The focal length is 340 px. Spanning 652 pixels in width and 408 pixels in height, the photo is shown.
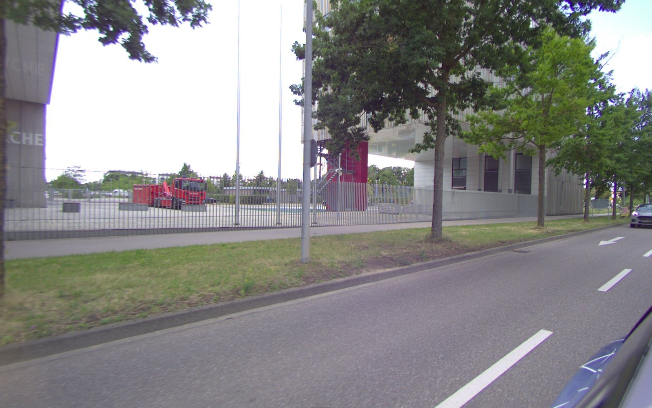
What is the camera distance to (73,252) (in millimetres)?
8081

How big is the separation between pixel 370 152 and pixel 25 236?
3813 cm

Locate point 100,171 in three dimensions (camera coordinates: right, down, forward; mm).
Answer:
(-6945, -871, 10591)

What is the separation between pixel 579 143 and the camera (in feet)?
71.4

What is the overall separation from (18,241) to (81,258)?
3.70 meters

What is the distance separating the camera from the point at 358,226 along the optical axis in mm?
17046

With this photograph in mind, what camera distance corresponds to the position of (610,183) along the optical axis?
3525 centimetres

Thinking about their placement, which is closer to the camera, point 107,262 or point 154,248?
point 107,262

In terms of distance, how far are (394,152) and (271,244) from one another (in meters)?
35.7

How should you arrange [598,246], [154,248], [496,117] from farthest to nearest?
[496,117] → [598,246] → [154,248]

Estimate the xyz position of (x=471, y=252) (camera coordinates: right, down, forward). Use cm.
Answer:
(411, 137, 922)

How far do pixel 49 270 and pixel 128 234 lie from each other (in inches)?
195

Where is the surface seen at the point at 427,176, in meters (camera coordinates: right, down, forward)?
(15.69, -3.39, 49.96)

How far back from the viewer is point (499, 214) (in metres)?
29.5

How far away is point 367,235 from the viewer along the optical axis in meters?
12.9

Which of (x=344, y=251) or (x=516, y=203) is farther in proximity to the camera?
(x=516, y=203)

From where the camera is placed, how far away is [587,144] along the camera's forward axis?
22695mm

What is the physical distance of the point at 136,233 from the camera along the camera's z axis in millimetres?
11208

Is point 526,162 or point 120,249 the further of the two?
point 526,162

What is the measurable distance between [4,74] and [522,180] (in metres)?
45.7

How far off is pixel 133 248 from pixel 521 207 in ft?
112

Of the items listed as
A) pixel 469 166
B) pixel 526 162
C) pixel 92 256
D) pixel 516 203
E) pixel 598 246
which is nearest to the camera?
pixel 92 256

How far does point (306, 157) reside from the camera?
7175 millimetres
